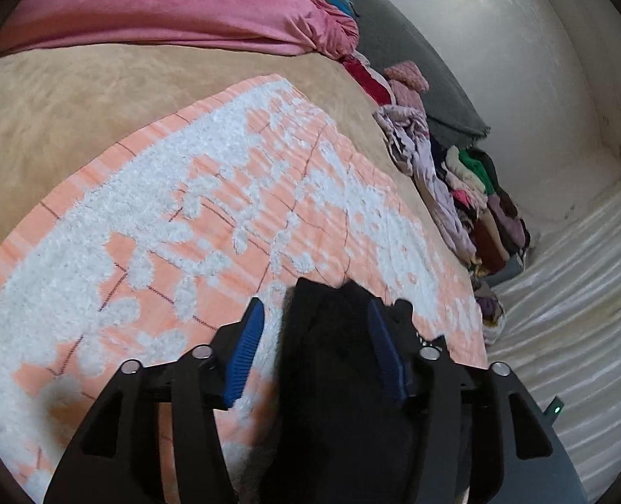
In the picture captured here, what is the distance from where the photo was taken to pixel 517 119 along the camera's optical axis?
145.5 cm

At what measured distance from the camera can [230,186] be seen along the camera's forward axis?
0.667 feet

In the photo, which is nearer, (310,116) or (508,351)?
(310,116)

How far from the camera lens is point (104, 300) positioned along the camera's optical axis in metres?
0.101

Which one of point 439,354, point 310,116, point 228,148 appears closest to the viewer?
point 439,354

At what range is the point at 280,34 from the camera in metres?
0.435

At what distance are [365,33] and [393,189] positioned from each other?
150.5 centimetres

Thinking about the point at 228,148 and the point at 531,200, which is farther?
the point at 531,200

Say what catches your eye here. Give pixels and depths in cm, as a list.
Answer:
- orange-and-white blanket (217, 212): 18.2 cm

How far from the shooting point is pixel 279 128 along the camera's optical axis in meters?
0.316

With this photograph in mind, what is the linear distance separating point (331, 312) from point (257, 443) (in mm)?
114

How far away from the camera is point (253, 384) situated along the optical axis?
0.143 meters

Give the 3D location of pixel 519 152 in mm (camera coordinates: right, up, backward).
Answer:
(1945, 913, -1621)

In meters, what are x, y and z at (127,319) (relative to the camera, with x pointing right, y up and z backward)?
(-0.099, -0.037, -0.107)

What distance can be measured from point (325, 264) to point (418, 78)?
1579 mm

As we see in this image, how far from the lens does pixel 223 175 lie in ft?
0.664

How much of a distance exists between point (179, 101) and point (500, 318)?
199.1cm

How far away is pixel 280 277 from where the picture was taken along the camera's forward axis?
0.199 metres
